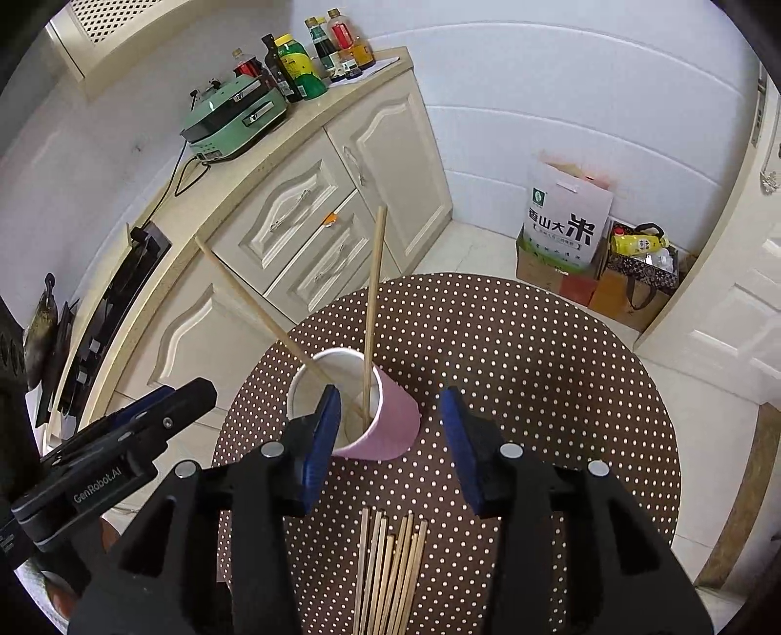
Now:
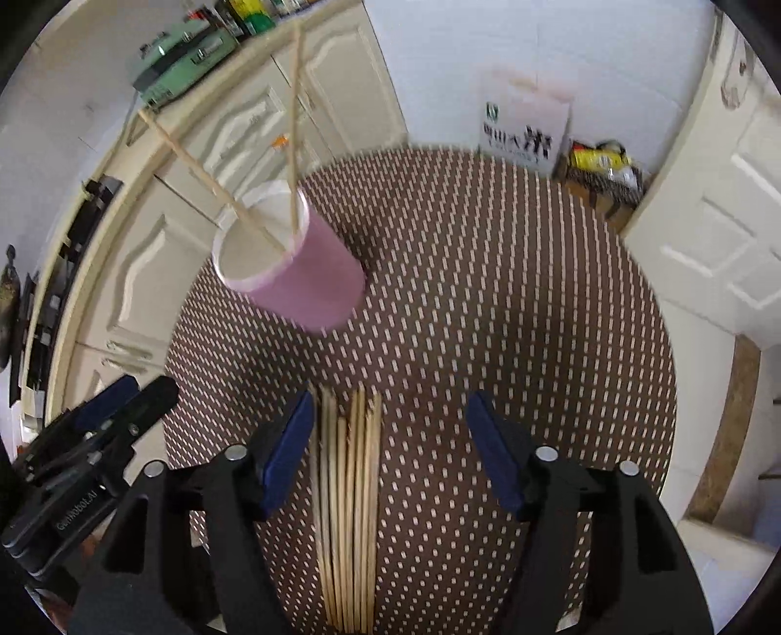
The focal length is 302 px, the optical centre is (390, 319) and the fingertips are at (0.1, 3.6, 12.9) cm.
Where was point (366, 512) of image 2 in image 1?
[402, 605]
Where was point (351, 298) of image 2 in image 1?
[407, 440]
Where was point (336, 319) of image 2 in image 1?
[391, 456]
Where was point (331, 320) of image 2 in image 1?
[387, 456]
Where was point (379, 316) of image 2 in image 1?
[430, 453]
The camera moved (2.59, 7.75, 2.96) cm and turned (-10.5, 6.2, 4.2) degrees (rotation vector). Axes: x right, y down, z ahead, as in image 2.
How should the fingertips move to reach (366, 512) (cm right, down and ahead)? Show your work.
In image 1: (402, 605)
Lens distortion: too large to triangulate
Estimated depth: about 20.5 cm
Right of the camera: about -1.9 cm
Down from the camera: about 15.5 cm
From the fingertips = (right, down, depth) - fingertips = (-1.9, 15.5, 20.5) - (0.1, 3.6, 12.9) = (-2.0, 11.9, 7.6) cm
Would the fingertips close on that exact spot? no
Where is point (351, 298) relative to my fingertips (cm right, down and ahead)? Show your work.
In image 1: (407, 440)
Lens distortion: too large to triangulate
Estimated depth: about 24.5 cm
Right of the camera = (x - centre x) * depth / focal length = (351 - 390) * 24.5 / 302 = -3.2 cm
Down from the camera = (y - centre y) * depth / focal length = (298 - 319) * 24.5 / 302 = -1.7 cm
From the fingertips = (right, down, depth) - fingertips = (-3.2, -1.7, 24.5) - (0.1, 3.6, 12.9) = (-3.3, -5.3, 11.6) cm
Would the fingertips close on that exact spot? no
